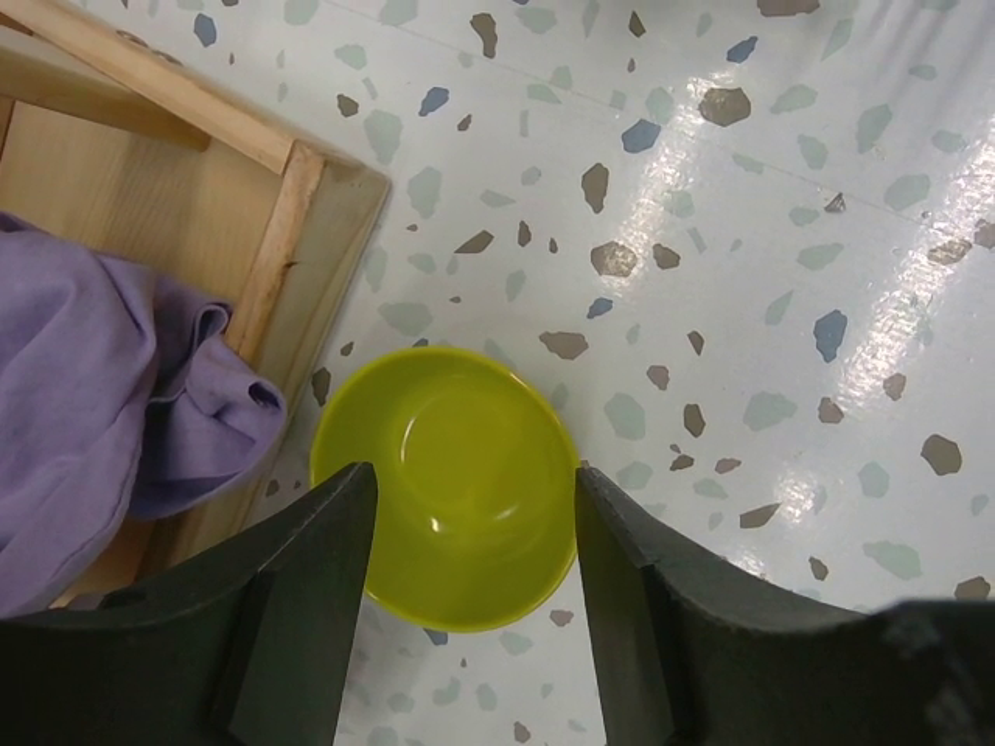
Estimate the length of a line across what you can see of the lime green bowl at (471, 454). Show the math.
True size ~ 11.1 cm
Edges: (389, 354), (519, 618)
Size in the image = sqrt((519 - 389)**2 + (618 - 354)**2) = 294 px
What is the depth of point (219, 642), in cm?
6.7
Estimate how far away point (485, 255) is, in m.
0.267
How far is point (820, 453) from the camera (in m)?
0.239
